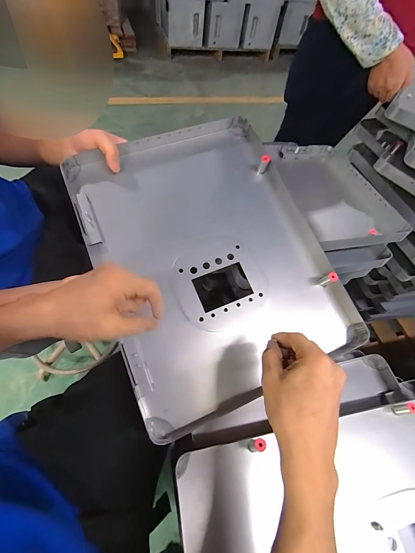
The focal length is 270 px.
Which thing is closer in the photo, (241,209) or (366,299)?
(241,209)

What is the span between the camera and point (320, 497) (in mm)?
211

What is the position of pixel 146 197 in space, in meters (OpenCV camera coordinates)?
(-0.110, -0.143, 0.480)

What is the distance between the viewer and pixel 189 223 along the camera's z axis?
47.5cm

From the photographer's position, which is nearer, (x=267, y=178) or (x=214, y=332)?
(x=214, y=332)

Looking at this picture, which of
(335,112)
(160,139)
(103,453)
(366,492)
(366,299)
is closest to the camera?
(366,492)

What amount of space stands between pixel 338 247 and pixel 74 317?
49.1 cm

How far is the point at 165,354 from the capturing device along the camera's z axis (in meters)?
0.39

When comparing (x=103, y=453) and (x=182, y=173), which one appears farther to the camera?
(x=182, y=173)

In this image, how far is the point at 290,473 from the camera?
22.2 cm

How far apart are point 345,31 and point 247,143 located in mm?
393

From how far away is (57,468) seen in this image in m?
0.39

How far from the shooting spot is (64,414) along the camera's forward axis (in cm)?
41.4

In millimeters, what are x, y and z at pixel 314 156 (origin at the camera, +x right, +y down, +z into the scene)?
(311, -350, 772)

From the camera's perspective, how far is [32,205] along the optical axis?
22.11 inches

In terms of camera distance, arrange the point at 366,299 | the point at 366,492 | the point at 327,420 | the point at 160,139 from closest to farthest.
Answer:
the point at 327,420 → the point at 366,492 → the point at 160,139 → the point at 366,299

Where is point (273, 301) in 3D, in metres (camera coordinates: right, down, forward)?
(0.108, 0.040, 0.431)

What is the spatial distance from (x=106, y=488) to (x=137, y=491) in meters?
0.04

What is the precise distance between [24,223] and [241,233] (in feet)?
1.40

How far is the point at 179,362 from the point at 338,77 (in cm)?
88.8

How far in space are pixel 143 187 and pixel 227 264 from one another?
0.21 metres

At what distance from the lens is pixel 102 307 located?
0.27 m

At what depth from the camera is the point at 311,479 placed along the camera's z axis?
0.705 feet
